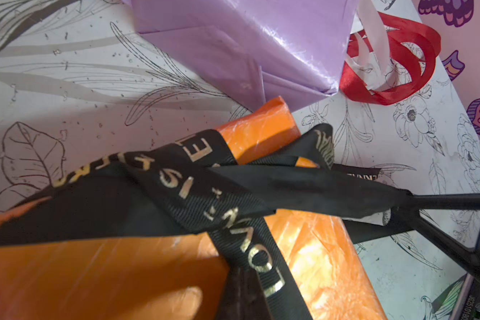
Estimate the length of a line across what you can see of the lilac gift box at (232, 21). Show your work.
True size ≈ 15.2 cm
Endpoints: (134, 21), (352, 21)
Size in the image = 352 − 134 = 218 px
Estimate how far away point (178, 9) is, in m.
0.143
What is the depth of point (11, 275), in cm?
6.7
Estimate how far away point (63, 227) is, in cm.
7.4
